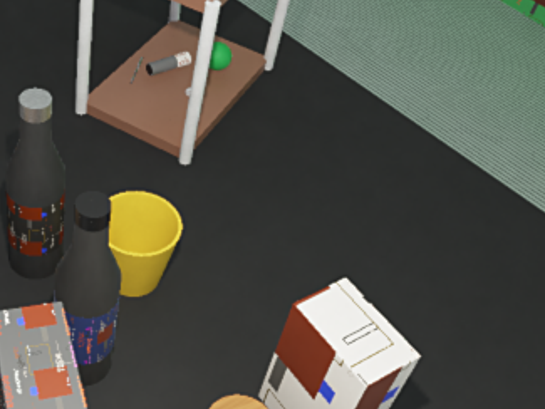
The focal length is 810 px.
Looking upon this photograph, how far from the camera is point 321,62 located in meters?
1.240

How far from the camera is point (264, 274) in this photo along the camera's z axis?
3.063ft

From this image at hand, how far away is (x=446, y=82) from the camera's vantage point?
2791 millimetres

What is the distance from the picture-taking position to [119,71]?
3.637ft

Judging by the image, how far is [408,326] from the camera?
92.7cm
